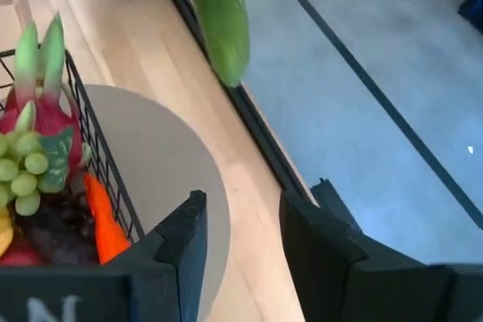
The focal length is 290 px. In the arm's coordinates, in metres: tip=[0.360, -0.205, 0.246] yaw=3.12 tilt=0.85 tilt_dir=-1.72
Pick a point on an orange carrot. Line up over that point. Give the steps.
Orange carrot: at (114, 242)
Spot straight below the gripper: (186, 275)
Gap right in the picture ≈ -0.069 m
Gap up in the picture ≈ 0.015 m
Picture right, in the arm's axes = (cos(yaw), sin(yaw)) = (cos(3.12), sin(3.12)) = (-1.000, 0.022)
Picture up, in the arm's axes = (-sin(yaw), cos(yaw)) = (-0.022, -1.000)
Move = gap right × picture right + gap up × picture up = -0.069 × (-1.000, 0.022) + 0.015 × (-0.022, -1.000) = (0.069, -0.017) m
Goal = tip + move = (0.360, -0.205) + (0.069, -0.017) = (0.429, -0.222) m
Length of the move = √(0.069² + (-0.017)²) = 0.071 m
Lined up before the move (within 0.02 m)? 0.071 ≥ 0.02, so no
